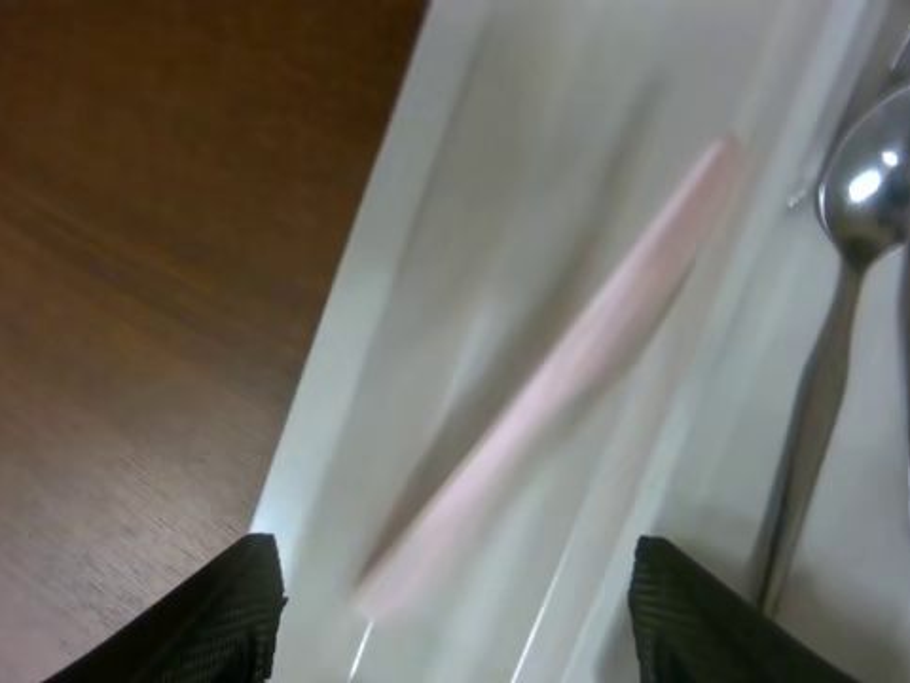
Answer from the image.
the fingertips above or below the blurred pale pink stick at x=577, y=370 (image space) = below
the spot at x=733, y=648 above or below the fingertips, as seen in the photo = below
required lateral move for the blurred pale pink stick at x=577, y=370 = right
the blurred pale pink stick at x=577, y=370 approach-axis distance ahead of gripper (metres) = 0.099
